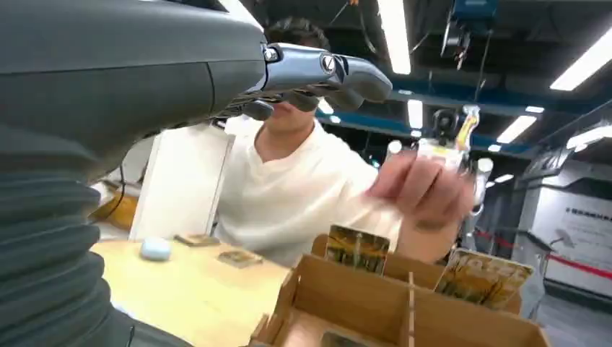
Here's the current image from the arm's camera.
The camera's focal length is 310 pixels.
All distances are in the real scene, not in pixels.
How far is the spot at pixel (454, 130) away from the spot at pixel (210, 222)?
=> 1.73 meters
Does the spot at pixel (454, 130) lie farther from the camera than the spot at pixel (210, 222)? Reply YES or NO.
=> YES
